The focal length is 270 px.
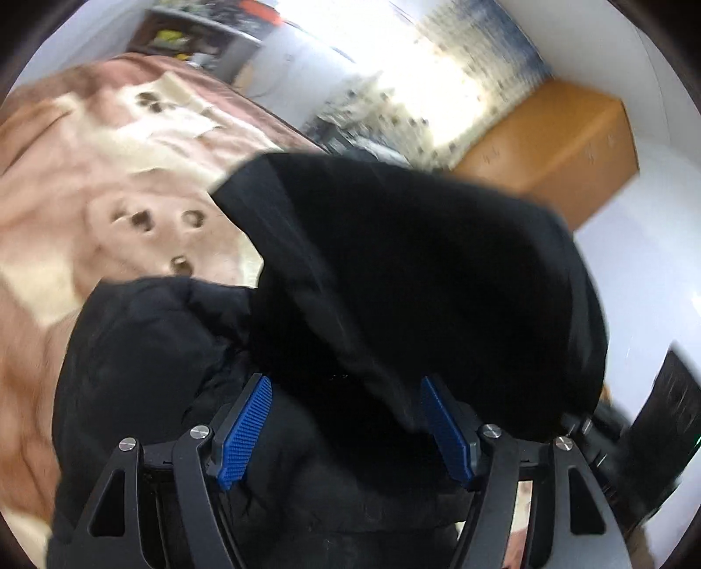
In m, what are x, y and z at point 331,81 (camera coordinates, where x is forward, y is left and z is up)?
(1.237, 0.098, 1.400)

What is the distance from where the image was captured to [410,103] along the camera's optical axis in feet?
4.395

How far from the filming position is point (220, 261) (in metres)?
0.310

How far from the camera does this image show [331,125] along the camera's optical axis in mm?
1370

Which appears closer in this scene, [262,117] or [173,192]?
[173,192]

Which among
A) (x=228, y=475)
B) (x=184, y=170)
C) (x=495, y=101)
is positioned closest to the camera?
(x=228, y=475)

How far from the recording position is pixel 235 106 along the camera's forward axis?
0.611m

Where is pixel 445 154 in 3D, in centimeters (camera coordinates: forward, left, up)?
(152.1, -66.1, 102.6)

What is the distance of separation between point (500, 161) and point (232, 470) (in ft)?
5.513

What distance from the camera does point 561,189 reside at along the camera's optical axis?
0.945m

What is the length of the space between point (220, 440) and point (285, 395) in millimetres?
125

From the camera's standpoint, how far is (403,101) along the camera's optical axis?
52.22 inches

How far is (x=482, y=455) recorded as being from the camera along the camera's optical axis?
64 millimetres

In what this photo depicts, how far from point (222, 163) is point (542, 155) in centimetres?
144.1

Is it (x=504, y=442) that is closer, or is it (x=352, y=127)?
(x=504, y=442)

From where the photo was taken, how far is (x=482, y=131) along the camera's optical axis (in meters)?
1.355

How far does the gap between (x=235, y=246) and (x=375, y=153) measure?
1.412 metres
